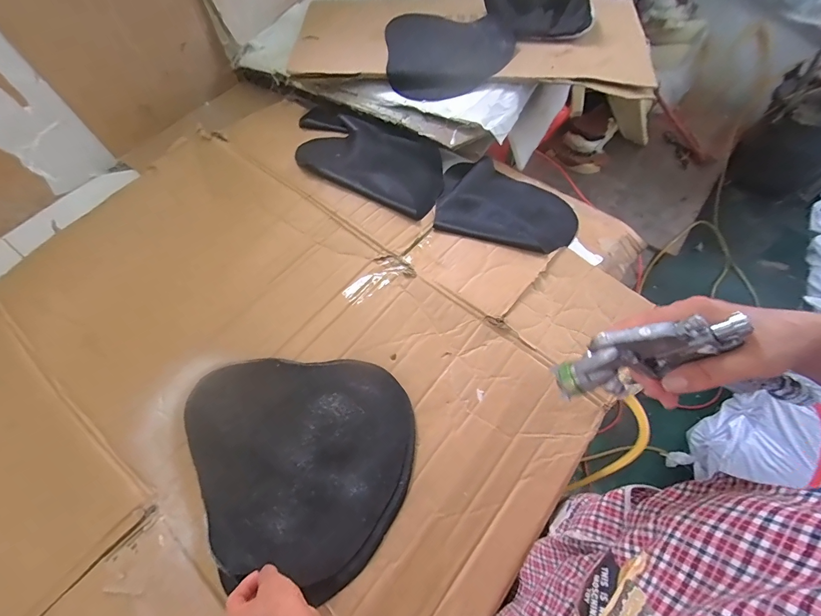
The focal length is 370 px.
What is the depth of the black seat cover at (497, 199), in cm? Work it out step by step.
Opposite edges: (441, 194), (578, 225)
True size: about 30.3 cm
Size in pixels = sqrt((578 - 441)^2 + (225 - 194)^2) = 140 px
Depth = focal length * true size / size in pixels = 370 * 30.3 / 140 = 80.1 cm
